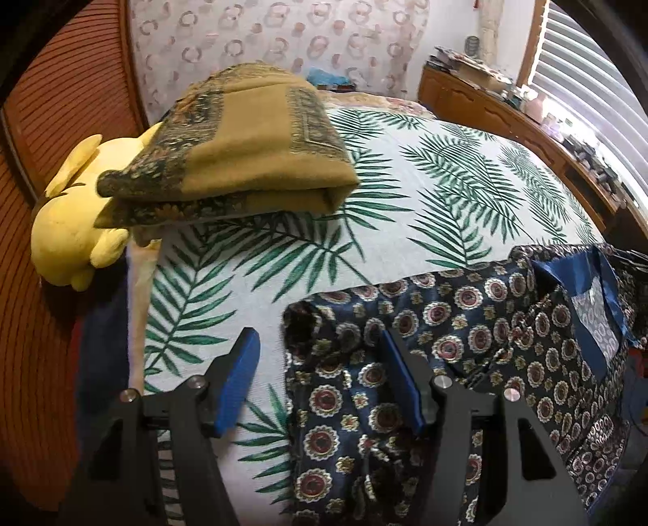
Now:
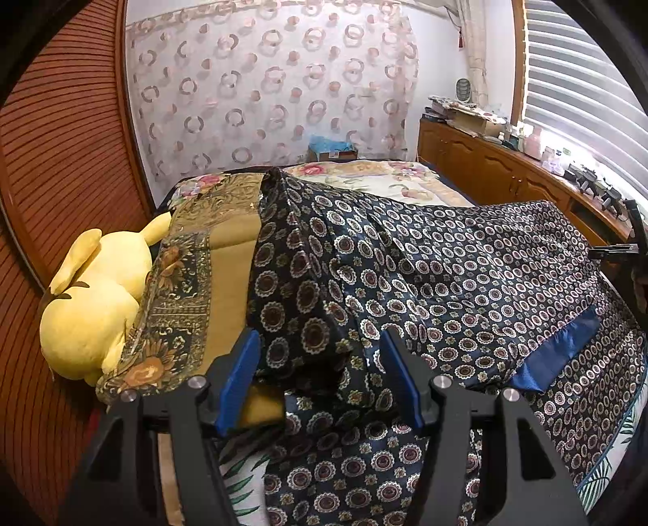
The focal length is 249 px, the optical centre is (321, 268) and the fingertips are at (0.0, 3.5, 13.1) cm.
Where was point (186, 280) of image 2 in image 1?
[199, 112]
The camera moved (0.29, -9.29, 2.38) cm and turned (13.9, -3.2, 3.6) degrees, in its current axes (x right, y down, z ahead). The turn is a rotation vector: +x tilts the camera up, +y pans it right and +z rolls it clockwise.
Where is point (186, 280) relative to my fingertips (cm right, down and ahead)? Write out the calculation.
Match in image 1: (199, 112)
Lens distortion: too large to triangulate
Depth by eye ≈ 17.1 cm
Right of the camera ≈ -10.3 cm
Down from the camera ≈ 0.9 cm
Offset = (right, down, depth) - fingertips = (-10.3, 0.9, 17.1) - (0.0, 3.5, 13.1) = (-10.3, -2.6, 4.0) cm
Is that point where the fingertips would close? no
